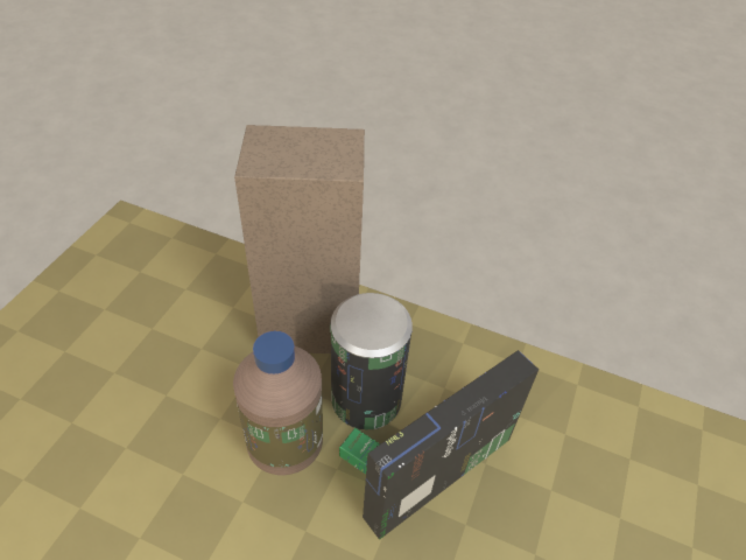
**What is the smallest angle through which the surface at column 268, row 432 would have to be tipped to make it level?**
90 degrees.

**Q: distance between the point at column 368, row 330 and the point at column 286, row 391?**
0.081 m.

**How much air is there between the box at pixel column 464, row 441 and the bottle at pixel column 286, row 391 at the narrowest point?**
0.065 m.

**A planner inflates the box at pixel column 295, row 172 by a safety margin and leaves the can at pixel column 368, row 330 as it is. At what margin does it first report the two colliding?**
0.021 m.

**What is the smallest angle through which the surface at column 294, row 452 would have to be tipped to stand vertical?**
0 degrees.

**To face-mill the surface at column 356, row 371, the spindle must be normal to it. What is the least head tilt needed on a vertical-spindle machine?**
90 degrees.

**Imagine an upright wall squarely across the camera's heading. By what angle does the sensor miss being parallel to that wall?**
48 degrees.

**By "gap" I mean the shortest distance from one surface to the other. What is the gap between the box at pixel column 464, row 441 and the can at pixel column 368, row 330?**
0.054 m.

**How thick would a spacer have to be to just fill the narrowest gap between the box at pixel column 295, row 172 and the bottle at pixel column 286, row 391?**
0.060 m.

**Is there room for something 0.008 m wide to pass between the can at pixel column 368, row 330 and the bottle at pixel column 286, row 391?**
Yes.

